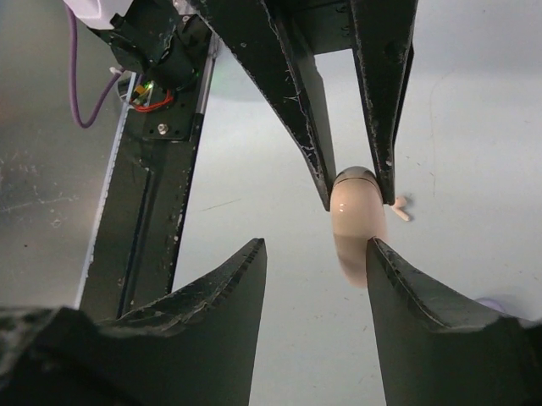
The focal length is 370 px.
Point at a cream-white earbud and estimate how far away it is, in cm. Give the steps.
Location: (357, 206)
Edges: (350, 168), (366, 277)
Size in pixels = sqrt((366 - 350)**2 + (277 - 168)**2) = 110 px
Physical size ~ 4.8 cm
Distance = focal length * physical size / size in pixels = 370 * 4.8 / 110 = 16.1 cm
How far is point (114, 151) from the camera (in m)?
0.517
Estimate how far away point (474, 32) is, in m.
0.462
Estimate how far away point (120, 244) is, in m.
0.478
